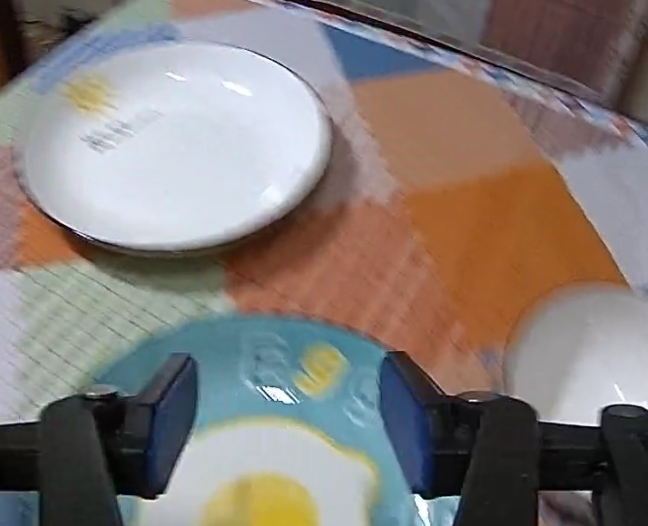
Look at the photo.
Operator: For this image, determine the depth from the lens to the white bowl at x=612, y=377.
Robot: about 33.1 centimeters
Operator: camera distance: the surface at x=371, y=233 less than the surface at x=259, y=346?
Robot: no
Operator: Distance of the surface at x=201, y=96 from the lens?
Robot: about 47.1 centimeters
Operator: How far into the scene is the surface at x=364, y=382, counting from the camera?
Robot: about 32.1 centimeters
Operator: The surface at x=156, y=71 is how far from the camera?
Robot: about 47.1 centimeters
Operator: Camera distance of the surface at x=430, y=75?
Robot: about 52.3 centimeters
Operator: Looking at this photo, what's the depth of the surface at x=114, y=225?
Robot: about 39.2 centimeters
